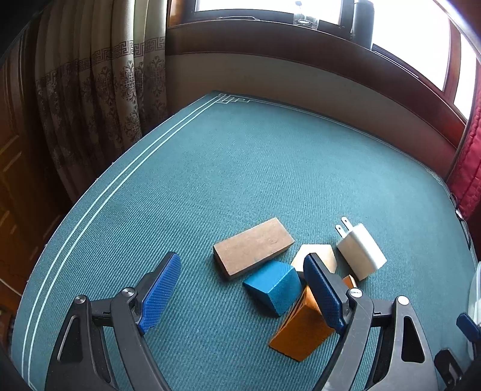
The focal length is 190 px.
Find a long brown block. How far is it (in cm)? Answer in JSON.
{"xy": [252, 245], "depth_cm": 13.7}
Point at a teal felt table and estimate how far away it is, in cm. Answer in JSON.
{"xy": [271, 168], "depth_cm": 22.4}
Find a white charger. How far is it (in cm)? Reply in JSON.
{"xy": [361, 253], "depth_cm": 12.6}
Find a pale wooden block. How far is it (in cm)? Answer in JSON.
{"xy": [326, 254], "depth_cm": 13.1}
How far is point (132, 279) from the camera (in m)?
0.119
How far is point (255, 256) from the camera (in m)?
0.131
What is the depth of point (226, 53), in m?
0.401
